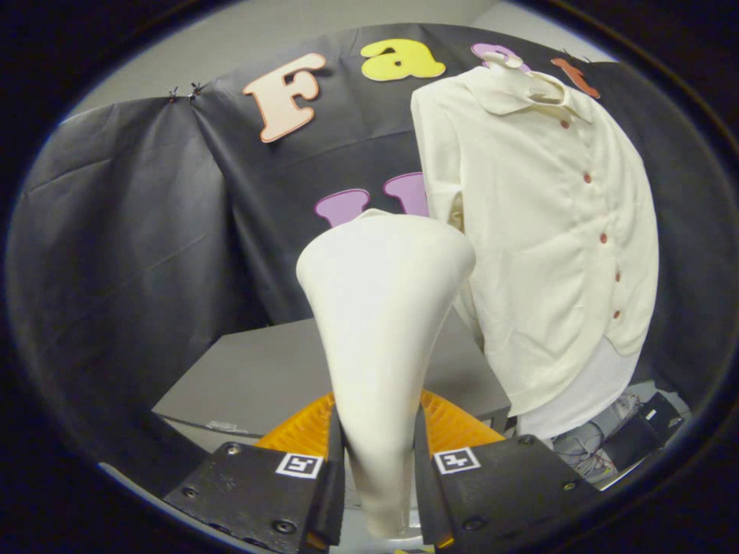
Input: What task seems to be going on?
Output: The gripper seems to be holding up or moving a white object, though the exact goal isn't clear.
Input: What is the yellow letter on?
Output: The black curtain.
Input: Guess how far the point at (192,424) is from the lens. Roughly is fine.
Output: 21 centimetres.
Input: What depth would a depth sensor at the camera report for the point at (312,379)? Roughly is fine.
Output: 29 centimetres.
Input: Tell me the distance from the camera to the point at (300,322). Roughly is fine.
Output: 49 centimetres.
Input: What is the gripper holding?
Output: It is holding a smooth white object that is wide at the top and narrow at the bottom.
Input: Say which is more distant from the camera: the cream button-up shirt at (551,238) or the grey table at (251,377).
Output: The grey table.
